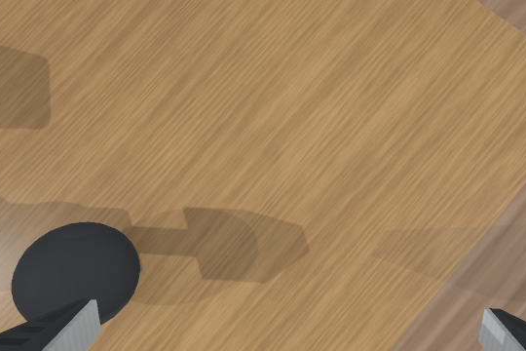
Checking: how far is the ball located at (x=76, y=270) from my camera right now? Report lengths in inches. Round it. Leave out the unit. -> 4
Tell me whether the hand should shift up or down, as the wrist camera sees it, to point at point (x=132, y=324). -> down
In which direction and by how much should the end effector translate sideways to align with the ball located at (x=76, y=270)? Report lengths in inches. Round it. Leave out the unit. Count right as positive. -> -3
fingers to point (x=473, y=254) how far
Report lengths in inches. Round it. Leave out the unit. -> 4
How far in front of the tool tip does point (x=132, y=324) sit along the tool axis, ignoring sideways offset? Report lengths in inches. Round it. Leave out the unit. -> 2
